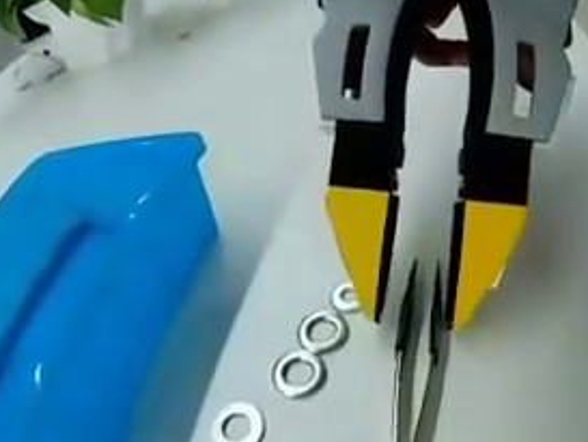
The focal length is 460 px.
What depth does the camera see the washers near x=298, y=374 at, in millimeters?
158 millimeters from the camera.
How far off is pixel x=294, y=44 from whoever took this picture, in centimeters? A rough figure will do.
I'd say 44 centimeters.
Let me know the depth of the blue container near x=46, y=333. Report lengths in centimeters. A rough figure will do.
Roughly 20 centimeters from the viewpoint.
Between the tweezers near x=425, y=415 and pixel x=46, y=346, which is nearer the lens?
I'd say the tweezers near x=425, y=415.
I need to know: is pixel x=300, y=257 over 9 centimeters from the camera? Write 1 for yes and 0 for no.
1
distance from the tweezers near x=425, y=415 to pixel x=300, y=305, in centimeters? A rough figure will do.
7 centimeters or so.
